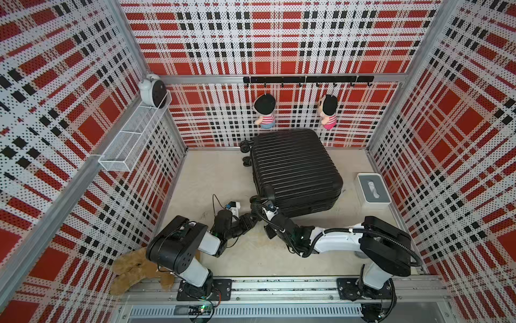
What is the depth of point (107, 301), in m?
0.683
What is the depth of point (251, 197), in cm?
80.1
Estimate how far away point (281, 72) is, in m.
0.912
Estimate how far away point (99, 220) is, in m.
0.658
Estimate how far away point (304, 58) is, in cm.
86.8
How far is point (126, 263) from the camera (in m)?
0.715
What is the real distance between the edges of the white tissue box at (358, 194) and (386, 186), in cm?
16.0
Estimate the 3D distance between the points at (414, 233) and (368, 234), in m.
0.616
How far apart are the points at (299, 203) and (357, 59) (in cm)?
68.3
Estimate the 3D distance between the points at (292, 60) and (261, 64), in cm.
13.7
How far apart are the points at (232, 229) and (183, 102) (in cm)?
70.6
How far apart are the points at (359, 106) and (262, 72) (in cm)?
54.9
